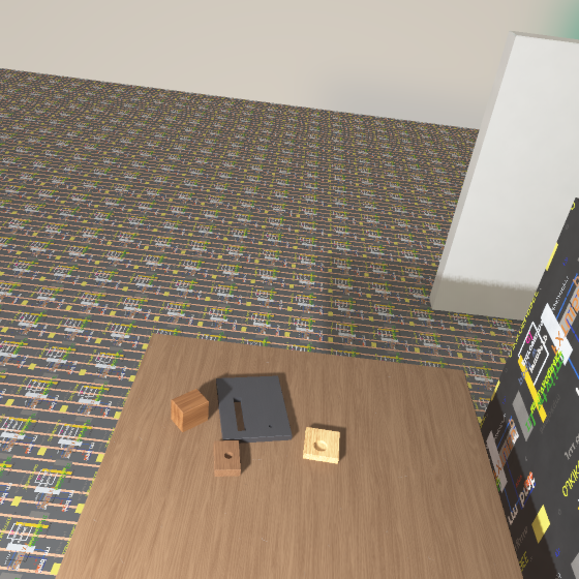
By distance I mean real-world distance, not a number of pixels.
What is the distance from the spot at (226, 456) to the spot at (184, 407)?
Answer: 11cm
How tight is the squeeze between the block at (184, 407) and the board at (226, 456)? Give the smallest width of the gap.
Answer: 5cm
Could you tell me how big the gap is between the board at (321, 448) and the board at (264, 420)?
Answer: 2cm
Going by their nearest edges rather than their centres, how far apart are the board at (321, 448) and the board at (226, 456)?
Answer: 11cm
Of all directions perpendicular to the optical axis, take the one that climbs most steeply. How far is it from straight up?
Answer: 34°
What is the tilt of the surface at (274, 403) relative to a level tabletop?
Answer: 0°
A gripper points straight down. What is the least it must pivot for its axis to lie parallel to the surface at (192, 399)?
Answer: 90°
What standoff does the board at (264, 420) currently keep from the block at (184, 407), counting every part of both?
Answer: 2cm
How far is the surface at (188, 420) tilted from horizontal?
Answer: 90°
